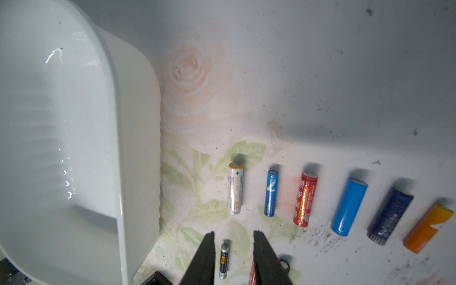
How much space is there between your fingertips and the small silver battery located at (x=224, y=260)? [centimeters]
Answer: approx. 11.6 cm
